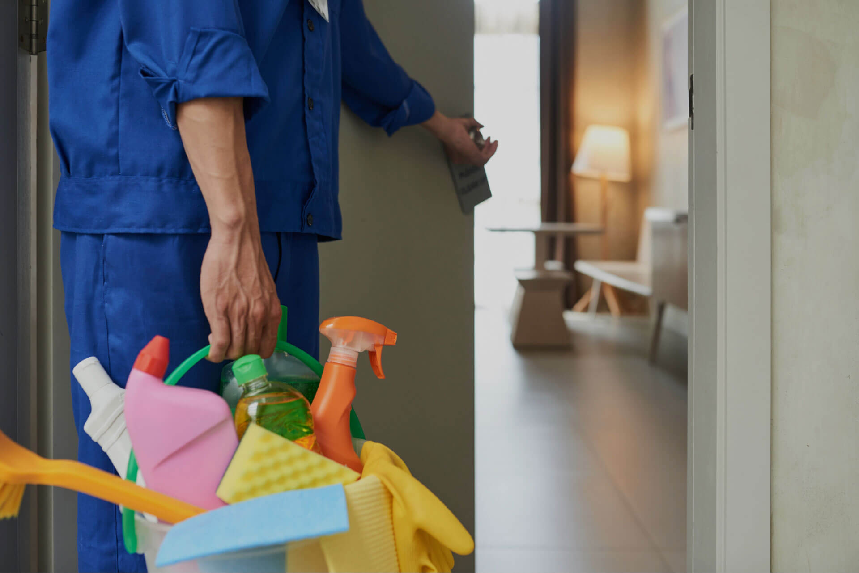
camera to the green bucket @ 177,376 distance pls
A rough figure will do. It's 89 cm away.
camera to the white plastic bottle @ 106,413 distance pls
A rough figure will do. It's 93 cm away.
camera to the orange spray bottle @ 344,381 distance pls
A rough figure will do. It's 95 cm away.
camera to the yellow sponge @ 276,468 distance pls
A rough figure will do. It's 80 cm away.
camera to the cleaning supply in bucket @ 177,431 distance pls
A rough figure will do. It's 82 cm away.
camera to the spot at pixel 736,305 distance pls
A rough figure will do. It's 129 cm away.
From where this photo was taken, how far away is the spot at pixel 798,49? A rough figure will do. Looks like 129 cm.
